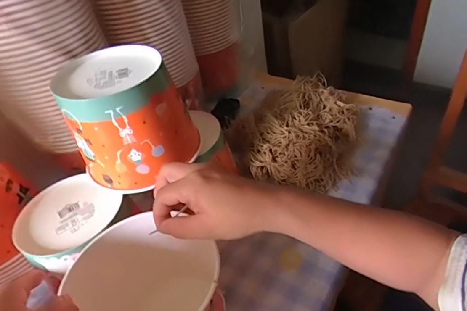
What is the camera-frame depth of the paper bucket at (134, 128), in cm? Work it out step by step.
Edge pixels: (90, 52), (151, 189)
Physical span across the view: about 19.9 cm
Span in pixels = sqrt((151 - 90)^2 + (189 - 52)^2) = 150 px
Focal length: about 330 px
Depth = focal length * physical span / span in pixels = 330 * 19.9 / 150 = 43.8 cm
